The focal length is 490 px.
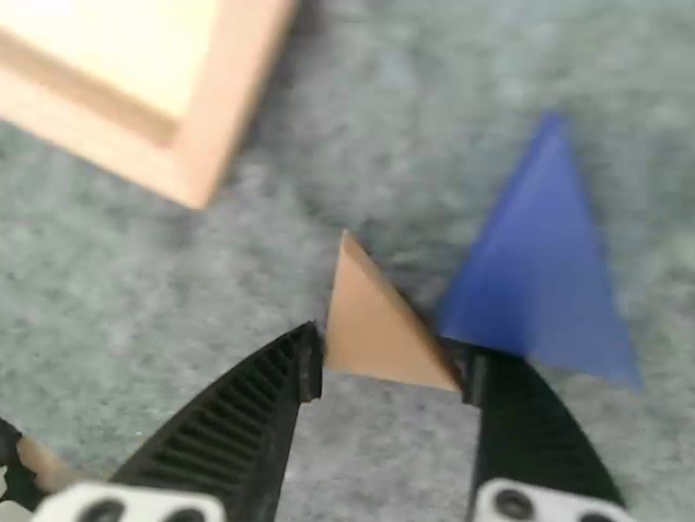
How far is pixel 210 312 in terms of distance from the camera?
0.127 m

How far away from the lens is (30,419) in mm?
166

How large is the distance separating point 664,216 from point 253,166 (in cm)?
8.2

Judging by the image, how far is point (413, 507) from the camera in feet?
0.496

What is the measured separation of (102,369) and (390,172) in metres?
0.105

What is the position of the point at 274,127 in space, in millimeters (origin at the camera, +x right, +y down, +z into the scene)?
(-15, -27, 100)

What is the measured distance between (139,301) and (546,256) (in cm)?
9.9

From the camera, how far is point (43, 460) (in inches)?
6.90

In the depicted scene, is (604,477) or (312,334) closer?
(604,477)

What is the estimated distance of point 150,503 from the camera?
0.237 feet

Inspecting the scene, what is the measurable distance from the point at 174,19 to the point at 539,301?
0.091 metres

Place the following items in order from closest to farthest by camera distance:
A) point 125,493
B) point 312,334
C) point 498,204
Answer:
1. point 125,493
2. point 498,204
3. point 312,334

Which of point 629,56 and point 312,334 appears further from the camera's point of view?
point 312,334

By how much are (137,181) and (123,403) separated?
0.264 feet

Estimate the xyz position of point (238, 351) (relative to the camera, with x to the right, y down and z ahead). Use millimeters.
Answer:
(-29, 24, 133)

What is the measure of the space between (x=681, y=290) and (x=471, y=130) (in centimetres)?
5.5

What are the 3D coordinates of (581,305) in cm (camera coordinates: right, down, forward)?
(4.9, 0.9, 10.3)

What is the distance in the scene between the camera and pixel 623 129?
0.088 metres

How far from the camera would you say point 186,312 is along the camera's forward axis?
128 millimetres

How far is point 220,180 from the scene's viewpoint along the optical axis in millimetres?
105

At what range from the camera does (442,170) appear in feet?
0.323

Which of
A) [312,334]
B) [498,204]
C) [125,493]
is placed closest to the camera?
[125,493]

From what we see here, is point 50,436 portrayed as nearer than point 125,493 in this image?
No
